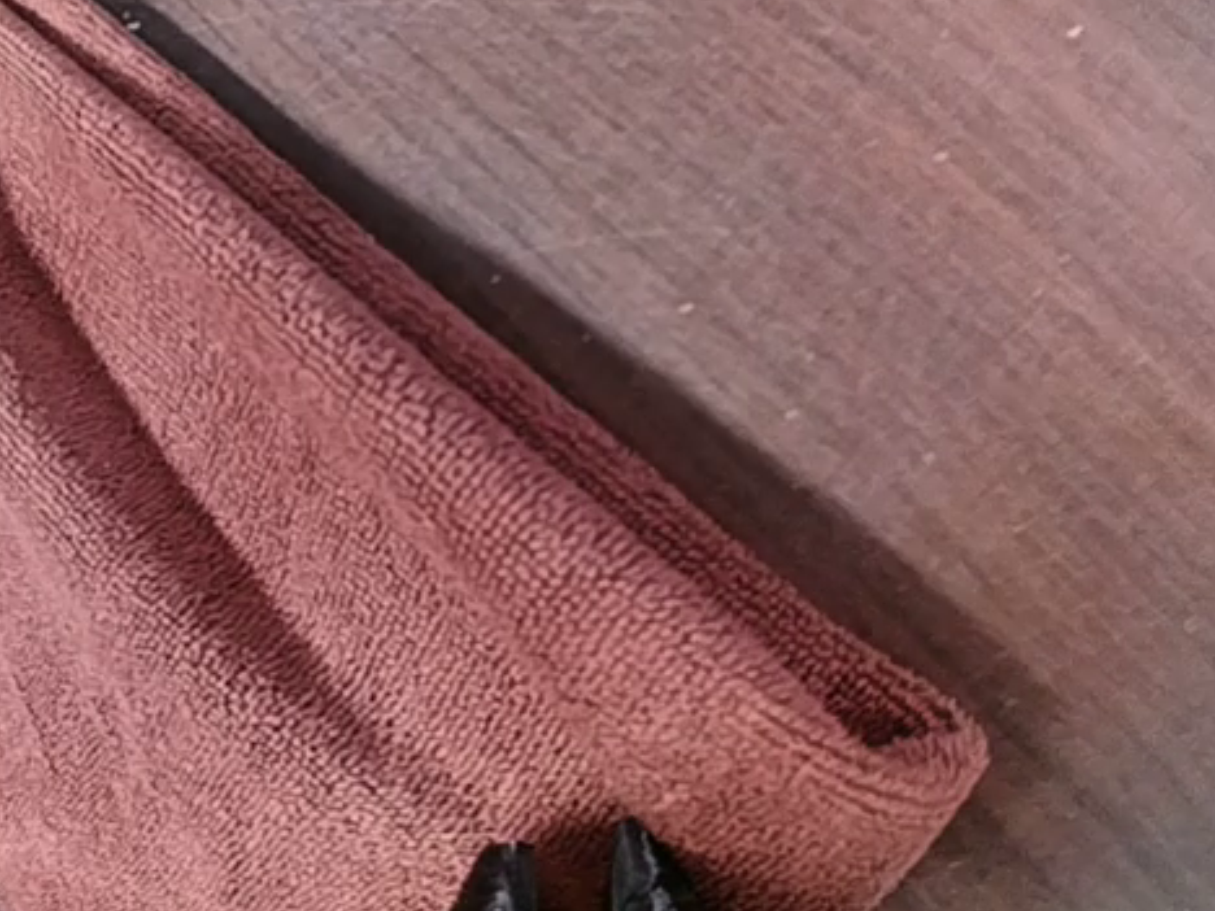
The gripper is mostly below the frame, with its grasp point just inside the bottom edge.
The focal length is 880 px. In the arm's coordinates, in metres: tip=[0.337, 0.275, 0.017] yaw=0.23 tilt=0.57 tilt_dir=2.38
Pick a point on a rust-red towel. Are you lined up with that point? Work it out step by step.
Rust-red towel: pixel (247, 598)
Where the gripper would land: (577, 881)
Error right in the picture ~ -0.046 m
Error up in the picture ~ 0.031 m
Picture right, in the arm's axes = (cos(yaw), sin(yaw)) = (cos(0.23), sin(0.23)) = (0.974, 0.228)
Picture up, in the arm's axes = (-sin(yaw), cos(yaw)) = (-0.228, 0.974)
Move = error right * picture right + error up * picture up = -0.046 * (0.974, 0.228) + 0.031 * (-0.228, 0.974) = (-0.052, 0.020) m
Target = tip + move = (0.337, 0.275) + (-0.052, 0.020) = (0.285, 0.295) m
Length of the move = sqrt((-0.052)**2 + 0.020**2) = 0.056 m
Lined up (within 0.02 m)? 0.056 >= 0.02, so no
